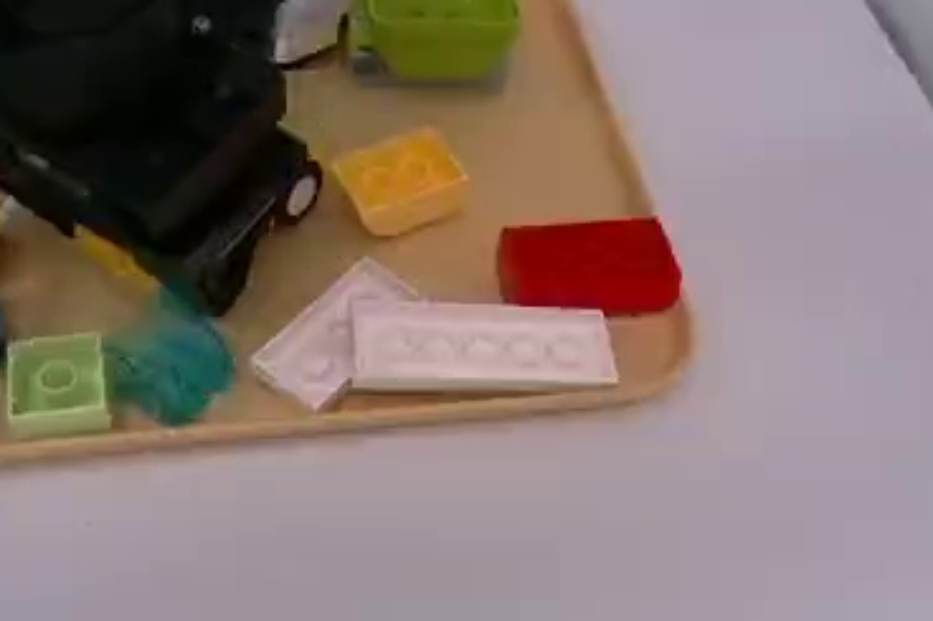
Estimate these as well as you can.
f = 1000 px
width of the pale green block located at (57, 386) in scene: 3.3 cm.
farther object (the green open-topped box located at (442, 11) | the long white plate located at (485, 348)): The green open-topped box.
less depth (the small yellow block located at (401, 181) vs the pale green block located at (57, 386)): The pale green block.
